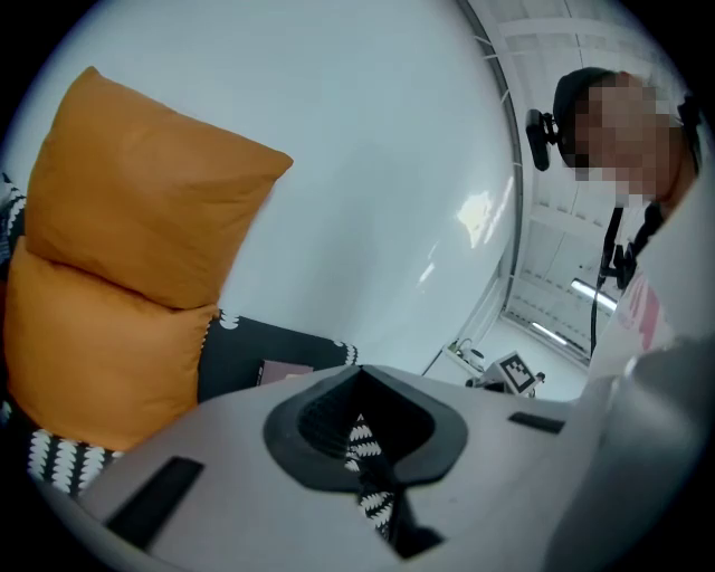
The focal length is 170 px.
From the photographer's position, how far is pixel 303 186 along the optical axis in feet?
1.080

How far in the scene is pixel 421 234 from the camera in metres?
0.610

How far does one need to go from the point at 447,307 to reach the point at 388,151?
39.97 inches

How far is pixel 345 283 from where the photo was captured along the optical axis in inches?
19.98

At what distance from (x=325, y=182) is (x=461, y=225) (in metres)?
0.739

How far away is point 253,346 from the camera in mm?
357

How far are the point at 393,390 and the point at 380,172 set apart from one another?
0.495 m

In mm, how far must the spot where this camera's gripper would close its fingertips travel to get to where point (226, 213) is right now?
272

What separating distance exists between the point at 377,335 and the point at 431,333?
0.585m

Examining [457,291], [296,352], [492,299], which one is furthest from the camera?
[492,299]

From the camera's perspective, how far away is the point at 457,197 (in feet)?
2.131

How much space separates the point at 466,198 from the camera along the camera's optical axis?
69.6cm

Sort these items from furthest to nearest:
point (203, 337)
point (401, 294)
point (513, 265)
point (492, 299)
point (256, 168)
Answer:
point (492, 299)
point (513, 265)
point (401, 294)
point (203, 337)
point (256, 168)

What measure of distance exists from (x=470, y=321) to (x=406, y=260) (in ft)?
9.241

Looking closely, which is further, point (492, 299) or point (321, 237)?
point (492, 299)

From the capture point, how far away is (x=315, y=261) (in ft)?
1.395

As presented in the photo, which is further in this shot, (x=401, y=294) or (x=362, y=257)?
(x=401, y=294)

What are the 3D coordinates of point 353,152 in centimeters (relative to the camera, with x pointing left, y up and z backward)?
(0.8, 32.2, -35.0)

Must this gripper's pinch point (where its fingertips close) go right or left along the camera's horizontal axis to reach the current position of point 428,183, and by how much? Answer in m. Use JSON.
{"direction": "right", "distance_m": 0.247}

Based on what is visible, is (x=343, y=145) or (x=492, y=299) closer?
(x=343, y=145)

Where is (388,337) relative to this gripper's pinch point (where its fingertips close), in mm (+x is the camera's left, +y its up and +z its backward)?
(-142, -205, -672)

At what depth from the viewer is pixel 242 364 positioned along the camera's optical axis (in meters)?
0.331

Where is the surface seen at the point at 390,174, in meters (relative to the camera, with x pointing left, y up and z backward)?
(-0.096, 0.316, -0.431)

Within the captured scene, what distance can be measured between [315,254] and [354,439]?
569mm

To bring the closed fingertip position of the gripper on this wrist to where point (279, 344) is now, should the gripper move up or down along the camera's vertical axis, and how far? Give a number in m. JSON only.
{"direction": "down", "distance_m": 0.110}

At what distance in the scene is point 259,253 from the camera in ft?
1.113

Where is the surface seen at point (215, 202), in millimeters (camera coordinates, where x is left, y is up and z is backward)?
(198, 114, -180)
